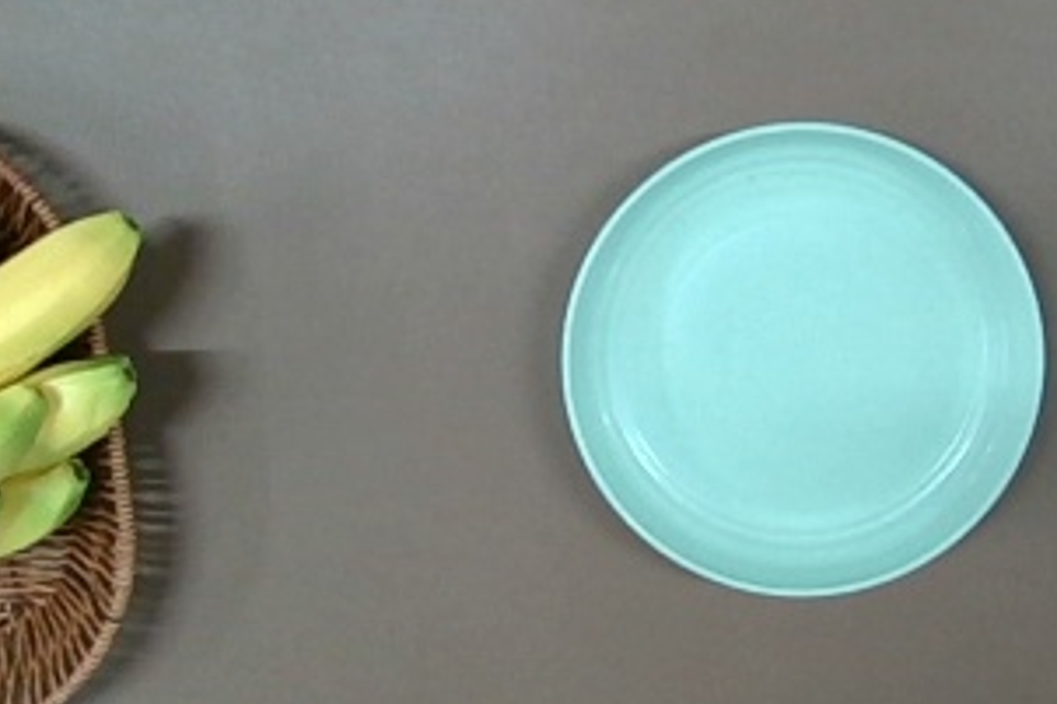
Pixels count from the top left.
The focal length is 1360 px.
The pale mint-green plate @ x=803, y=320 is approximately 7.8 in in width.
